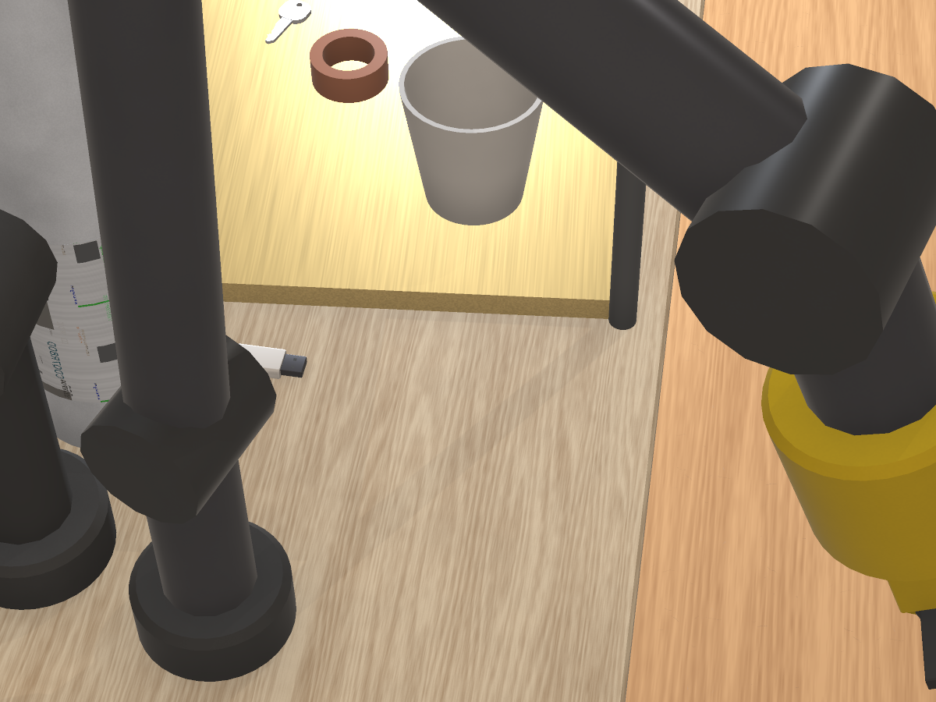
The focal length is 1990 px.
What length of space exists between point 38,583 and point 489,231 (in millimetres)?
332

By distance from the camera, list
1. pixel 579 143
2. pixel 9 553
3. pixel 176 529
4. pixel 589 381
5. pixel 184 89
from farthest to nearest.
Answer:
pixel 579 143
pixel 589 381
pixel 9 553
pixel 176 529
pixel 184 89

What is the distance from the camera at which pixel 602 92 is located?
1.786ft

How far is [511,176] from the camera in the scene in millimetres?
1113

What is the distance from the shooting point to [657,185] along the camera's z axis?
0.554m

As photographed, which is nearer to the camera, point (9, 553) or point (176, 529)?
point (176, 529)

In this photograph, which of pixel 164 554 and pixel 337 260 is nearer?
pixel 164 554

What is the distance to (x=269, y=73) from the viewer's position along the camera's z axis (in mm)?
1230

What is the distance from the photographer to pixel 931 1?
98.95 inches

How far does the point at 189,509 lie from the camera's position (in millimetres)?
850

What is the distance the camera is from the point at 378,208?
1150 mm

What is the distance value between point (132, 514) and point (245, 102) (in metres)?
0.304

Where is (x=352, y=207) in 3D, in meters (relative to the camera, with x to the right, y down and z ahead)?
(-0.067, -0.083, 1.151)

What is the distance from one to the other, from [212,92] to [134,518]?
0.314 metres

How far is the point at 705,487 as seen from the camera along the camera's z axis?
2006mm

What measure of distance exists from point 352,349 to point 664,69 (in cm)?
57.5

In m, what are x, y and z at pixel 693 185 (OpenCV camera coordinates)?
(0.062, -0.045, 0.545)
